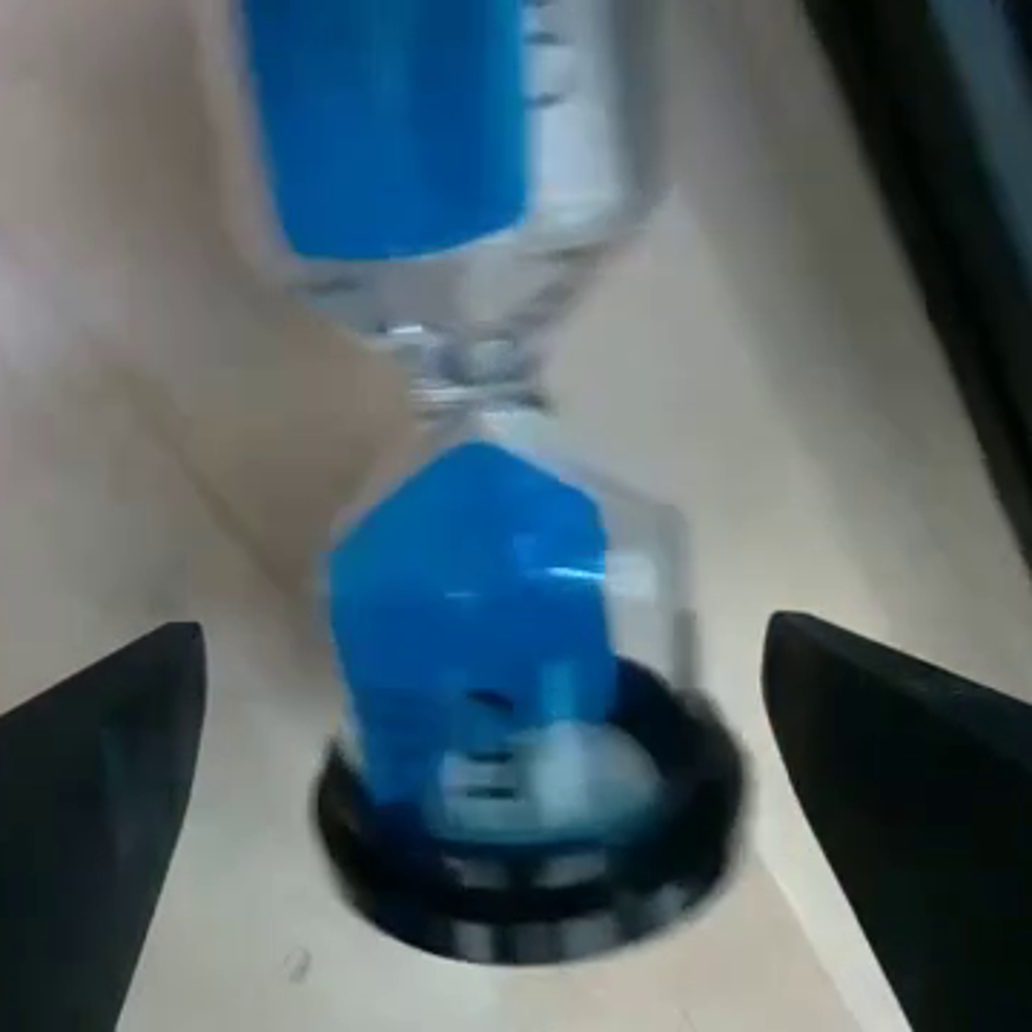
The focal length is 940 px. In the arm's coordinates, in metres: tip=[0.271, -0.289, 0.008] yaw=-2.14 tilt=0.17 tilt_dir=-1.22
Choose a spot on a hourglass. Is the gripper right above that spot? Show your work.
Hourglass: pixel (474, 646)
Spot straight below the gripper: (507, 666)
Error right in the image ~ -0.008 m
Error up in the image ~ 0.013 m
Image right, in the arm's axes = (cos(yaw), sin(yaw)) = (cos(-2.14), sin(-2.14)) = (-0.539, -0.842)
Image up, in the arm's axes = (-sin(yaw), cos(yaw)) = (0.842, -0.539)
Move = error right * image right + error up * image up = -0.008 * (-0.539, -0.842) + 0.013 * (0.842, -0.539) = (0.015, 0.000) m
Goal = tip + move = (0.271, -0.289) + (0.015, 0.000) = (0.286, -0.289) m
Length of the move = sqrt(0.015**2 + 0.000**2) = 0.015 m
Lined up (within 0.02 m)? 0.015 < 0.02, so yes
